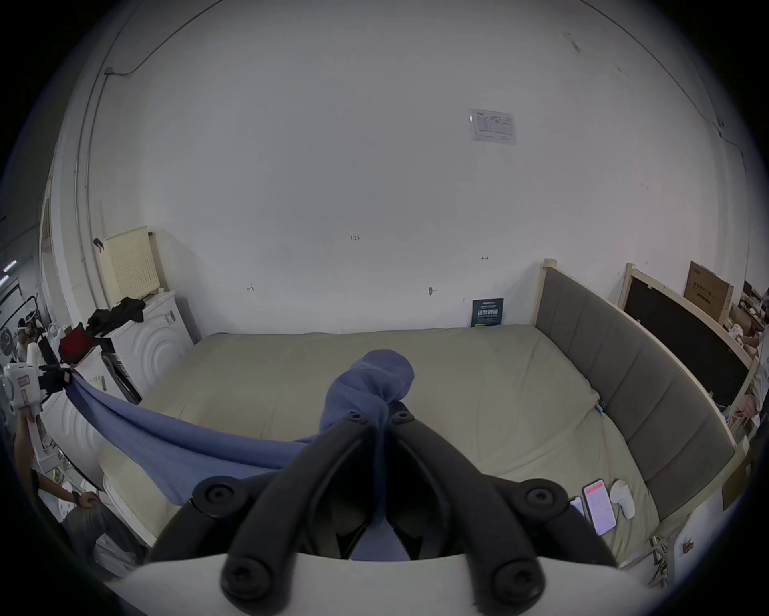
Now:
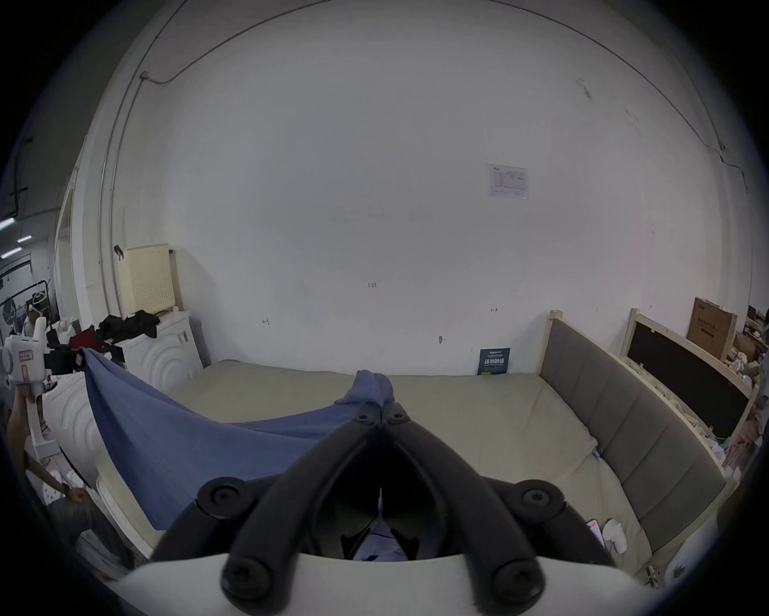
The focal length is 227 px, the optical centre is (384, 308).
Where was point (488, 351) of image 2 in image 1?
[481, 302]
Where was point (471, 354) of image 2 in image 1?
[463, 305]
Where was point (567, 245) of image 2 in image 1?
[559, 193]
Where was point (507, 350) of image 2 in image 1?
[501, 301]
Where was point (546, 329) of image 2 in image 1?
[540, 278]
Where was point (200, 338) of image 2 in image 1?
[188, 315]
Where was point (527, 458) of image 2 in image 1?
[527, 412]
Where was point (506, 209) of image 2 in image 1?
[493, 154]
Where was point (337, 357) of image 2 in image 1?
[325, 317]
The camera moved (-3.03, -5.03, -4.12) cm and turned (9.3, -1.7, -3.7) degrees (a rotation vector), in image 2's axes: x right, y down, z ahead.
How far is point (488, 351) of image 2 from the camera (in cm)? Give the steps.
In image 1: (481, 302)
Lens distortion: too large to triangulate
Estimated depth ≈ 113.0 cm
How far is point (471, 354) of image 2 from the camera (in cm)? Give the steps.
In image 1: (463, 305)
Lens distortion: small
Corrected for the turn = (463, 305) rotated by (-9.3, 1.7, 3.7) degrees = (471, 348)
Shift in y = 348 - 354 = -6 px, too small to triangulate
Estimated depth ≈ 114.6 cm
